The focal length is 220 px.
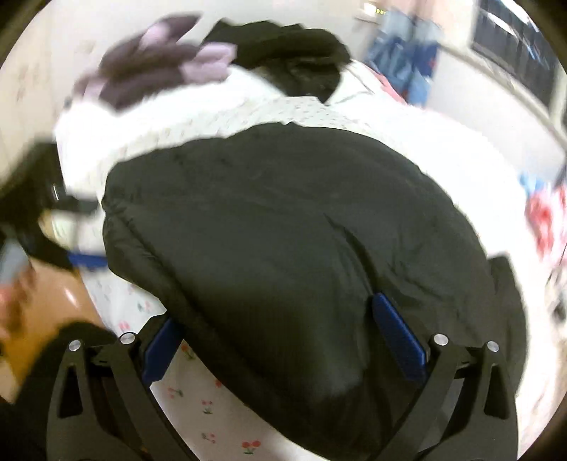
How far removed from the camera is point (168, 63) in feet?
1.006

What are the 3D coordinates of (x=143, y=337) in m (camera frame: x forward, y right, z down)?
(0.067, -0.056, 0.043)

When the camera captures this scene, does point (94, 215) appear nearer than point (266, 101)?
Yes

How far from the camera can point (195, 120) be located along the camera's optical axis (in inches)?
15.51

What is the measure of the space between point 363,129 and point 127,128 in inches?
22.54

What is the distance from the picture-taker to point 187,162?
20.3 centimetres

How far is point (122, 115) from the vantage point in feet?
0.972

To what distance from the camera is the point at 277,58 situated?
0.557 meters

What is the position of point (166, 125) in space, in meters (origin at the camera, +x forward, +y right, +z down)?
(0.351, -0.227, -0.211)

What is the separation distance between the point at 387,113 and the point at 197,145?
678 mm

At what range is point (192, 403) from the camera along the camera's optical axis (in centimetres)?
12.5

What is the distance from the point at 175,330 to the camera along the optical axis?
85mm

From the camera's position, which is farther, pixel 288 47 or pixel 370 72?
pixel 370 72

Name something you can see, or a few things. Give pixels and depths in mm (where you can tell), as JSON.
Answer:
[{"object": "black garment", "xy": [293, 57], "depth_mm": 554}, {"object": "dark puffer jacket", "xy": [283, 255]}, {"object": "cherry-print sheet", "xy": [212, 407]}]

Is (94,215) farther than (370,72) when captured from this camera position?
No

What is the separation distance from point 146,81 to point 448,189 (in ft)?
2.319

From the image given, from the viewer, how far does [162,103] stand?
0.346m

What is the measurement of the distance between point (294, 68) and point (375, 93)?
1.185 feet
